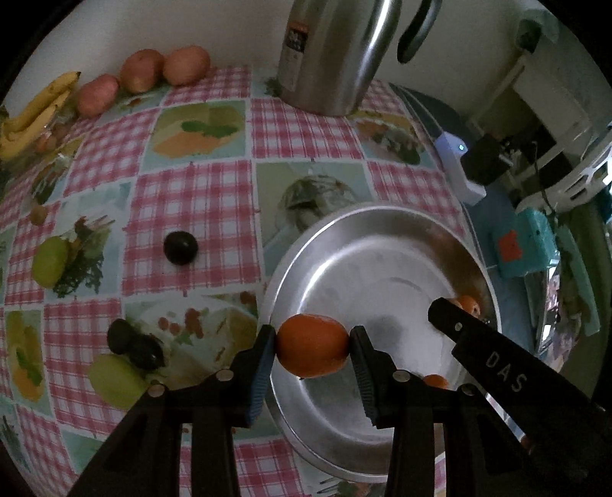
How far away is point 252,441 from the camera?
5.47 inches

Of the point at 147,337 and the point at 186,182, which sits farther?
the point at 186,182

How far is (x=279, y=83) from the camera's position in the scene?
0.237 metres

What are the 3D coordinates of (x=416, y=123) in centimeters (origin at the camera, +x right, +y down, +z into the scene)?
(17.3, -23.6, 29.9)

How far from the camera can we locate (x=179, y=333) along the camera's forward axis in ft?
0.500

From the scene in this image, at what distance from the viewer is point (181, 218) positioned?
17.7cm

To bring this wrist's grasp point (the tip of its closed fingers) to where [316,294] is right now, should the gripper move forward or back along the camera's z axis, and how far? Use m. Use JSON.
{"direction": "forward", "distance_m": 0.051}

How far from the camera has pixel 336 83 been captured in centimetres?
21.2

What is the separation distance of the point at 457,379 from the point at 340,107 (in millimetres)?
343

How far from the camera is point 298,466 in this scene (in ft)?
0.449

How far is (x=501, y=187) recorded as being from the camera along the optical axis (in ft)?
1.067

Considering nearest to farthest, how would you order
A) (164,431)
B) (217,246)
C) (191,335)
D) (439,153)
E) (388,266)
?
(164,431) < (191,335) < (217,246) < (388,266) < (439,153)

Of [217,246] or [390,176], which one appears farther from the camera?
[390,176]

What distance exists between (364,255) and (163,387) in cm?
17.7

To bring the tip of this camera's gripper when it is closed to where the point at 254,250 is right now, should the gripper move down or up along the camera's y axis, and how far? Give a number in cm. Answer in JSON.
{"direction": "up", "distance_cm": 4.9}

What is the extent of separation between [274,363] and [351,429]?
8.9 centimetres

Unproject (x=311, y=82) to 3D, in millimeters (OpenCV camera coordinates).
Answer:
(2, -220, 212)

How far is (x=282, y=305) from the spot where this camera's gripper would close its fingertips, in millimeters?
30

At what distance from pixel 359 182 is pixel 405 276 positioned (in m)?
0.106

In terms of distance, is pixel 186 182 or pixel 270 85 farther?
pixel 270 85

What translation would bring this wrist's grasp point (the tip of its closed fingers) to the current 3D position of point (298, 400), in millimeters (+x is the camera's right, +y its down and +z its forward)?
(-8, 57, 17)

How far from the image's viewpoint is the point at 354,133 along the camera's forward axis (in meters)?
0.253

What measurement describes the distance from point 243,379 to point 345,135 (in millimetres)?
272

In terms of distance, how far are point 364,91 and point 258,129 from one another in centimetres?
15.3

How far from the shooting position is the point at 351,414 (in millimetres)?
159

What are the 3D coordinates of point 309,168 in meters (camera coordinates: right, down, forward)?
(-0.001, -0.100, 0.219)

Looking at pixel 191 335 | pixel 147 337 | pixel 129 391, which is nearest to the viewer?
pixel 129 391
